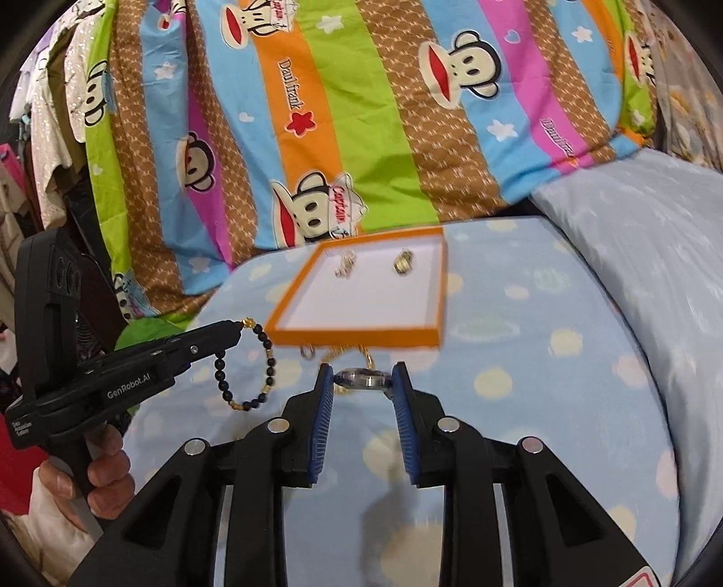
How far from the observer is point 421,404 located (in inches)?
3.60

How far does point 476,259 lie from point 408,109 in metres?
0.371

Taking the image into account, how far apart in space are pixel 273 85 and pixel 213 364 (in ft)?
2.029

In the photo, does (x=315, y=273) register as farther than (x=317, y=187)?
No

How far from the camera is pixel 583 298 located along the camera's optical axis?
0.805 ft

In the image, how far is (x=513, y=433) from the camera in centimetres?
18.0

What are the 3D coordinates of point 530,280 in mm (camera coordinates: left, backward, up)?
(-203, -296, 29)

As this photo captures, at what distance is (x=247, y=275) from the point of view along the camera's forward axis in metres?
0.544

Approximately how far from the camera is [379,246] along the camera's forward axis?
442mm

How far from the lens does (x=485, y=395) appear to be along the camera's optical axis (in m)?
0.215

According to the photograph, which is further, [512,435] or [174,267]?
[174,267]

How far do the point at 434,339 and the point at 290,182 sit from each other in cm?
47.5

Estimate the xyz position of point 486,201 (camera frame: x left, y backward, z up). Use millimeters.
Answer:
(-221, -442, 185)

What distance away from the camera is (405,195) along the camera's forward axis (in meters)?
0.538

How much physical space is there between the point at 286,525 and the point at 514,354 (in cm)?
25.5

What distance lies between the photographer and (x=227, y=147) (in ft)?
1.936

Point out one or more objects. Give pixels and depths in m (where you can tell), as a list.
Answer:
- silver watch [362, 379]: 0.122 m
- tray [357, 337]: 0.288 m
- gold chain bracelet [368, 358]

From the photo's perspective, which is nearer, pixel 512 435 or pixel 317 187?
pixel 512 435
